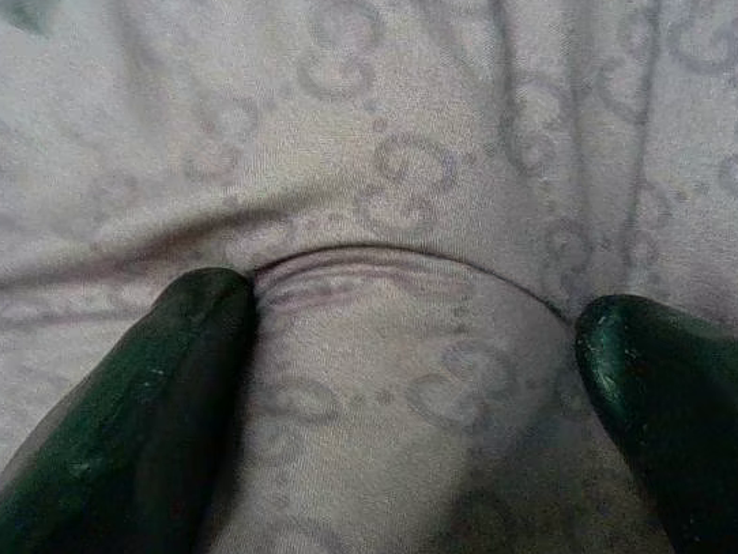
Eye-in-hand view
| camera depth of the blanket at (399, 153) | 0.09 m |
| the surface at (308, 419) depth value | 0.08 m |
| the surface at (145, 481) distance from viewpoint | 0.06 m |
